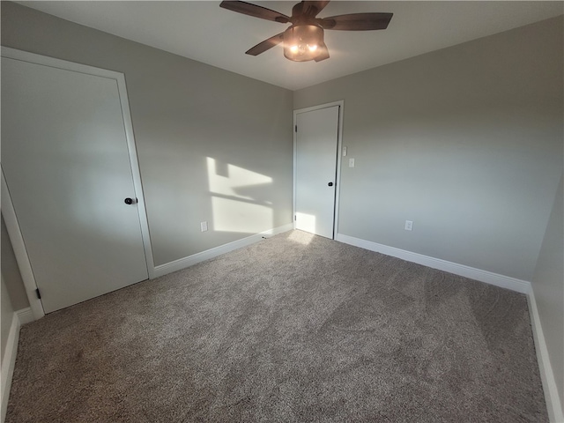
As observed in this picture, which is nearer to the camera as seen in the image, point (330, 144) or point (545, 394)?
point (545, 394)

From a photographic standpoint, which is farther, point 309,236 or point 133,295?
point 309,236

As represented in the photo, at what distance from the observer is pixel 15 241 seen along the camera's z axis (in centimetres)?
167

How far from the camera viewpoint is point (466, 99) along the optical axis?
6.99ft

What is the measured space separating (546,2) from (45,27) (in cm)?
356

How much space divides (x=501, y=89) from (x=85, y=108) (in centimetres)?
358

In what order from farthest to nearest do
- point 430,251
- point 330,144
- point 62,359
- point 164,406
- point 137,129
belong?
point 330,144
point 430,251
point 137,129
point 62,359
point 164,406

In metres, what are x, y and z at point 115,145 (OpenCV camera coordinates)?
(-1.52, -0.60, 2.01)

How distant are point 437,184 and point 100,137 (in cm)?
334

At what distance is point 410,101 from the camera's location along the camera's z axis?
2469mm

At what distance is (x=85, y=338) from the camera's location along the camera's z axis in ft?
5.34

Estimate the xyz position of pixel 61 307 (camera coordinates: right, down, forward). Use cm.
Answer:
(-194, 85, 194)

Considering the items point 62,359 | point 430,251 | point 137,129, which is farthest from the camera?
point 430,251

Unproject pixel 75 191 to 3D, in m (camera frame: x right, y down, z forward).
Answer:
(-1.75, -0.17, 1.88)

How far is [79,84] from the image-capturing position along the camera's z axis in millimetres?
1792

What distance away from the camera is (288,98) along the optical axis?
138 inches

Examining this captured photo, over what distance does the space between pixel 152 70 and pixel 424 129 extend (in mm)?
2876

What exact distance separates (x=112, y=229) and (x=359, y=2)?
2739mm

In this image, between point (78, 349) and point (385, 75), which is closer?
point (78, 349)

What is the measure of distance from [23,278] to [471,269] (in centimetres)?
407

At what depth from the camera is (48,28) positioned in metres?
1.64

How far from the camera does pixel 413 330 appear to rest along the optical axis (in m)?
1.67

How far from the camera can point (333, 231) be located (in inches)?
136
